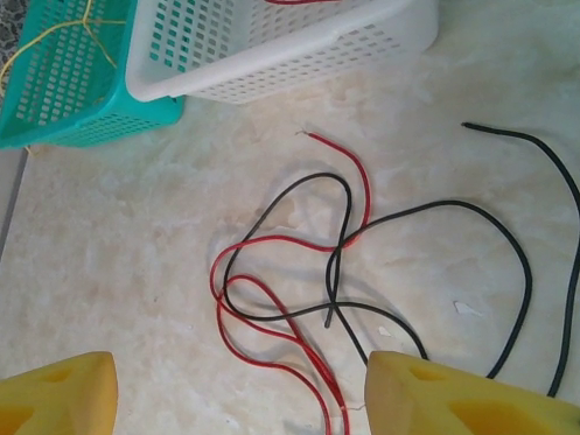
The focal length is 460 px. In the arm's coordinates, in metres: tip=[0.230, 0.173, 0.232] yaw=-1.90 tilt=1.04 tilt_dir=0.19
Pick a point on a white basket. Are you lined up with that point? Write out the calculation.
White basket: at (208, 39)
Spot straight below the gripper: (501, 380)
Gap right in the image ≈ -0.182 m
Gap up in the image ≈ 0.309 m
Image right, in the arm's axes = (cos(yaw), sin(yaw)) = (cos(-1.90), sin(-1.90)) = (-0.323, -0.946)
Image up, in the arm's axes = (-sin(yaw), cos(yaw)) = (0.946, -0.323)
Move = gap right × image right + gap up × image up = -0.182 × (-0.323, -0.946) + 0.309 × (0.946, -0.323) = (0.351, 0.072) m
Goal = tip + move = (0.230, 0.173) + (0.351, 0.072) = (0.581, 0.245) m
Distance to move = √(0.351² + 0.072²) = 0.358 m
Lined up (within 0.02 m)? 0.358 ≥ 0.02, so no
